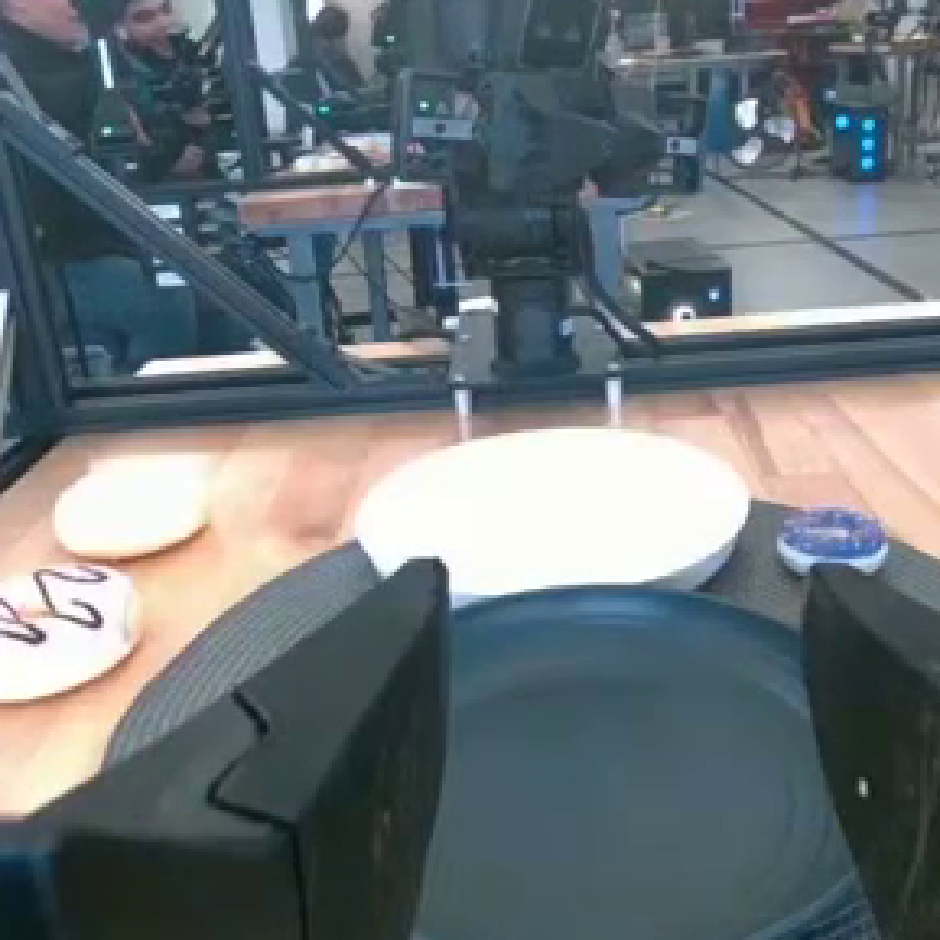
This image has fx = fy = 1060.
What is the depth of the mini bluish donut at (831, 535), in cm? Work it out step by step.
Real size ≈ 4.9 cm
Edges: (778, 541), (886, 541)
Size in the image = 886 - 778 = 108 px
Distance = focal length * real size / size in the image = 1060 * 4.9 / 108 = 48.1 cm
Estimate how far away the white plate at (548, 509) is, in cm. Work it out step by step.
Real size ≈ 19.4 cm
Edges: (355, 527), (748, 499)
Size in the image = sqrt((748 - 355)^2 + (527 - 499)^2) = 394 px
Distance = focal length * real size / size in the image = 1060 * 19.4 / 394 = 52.2 cm
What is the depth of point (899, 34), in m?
3.795
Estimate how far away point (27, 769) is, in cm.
40.1
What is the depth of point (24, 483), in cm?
68.6
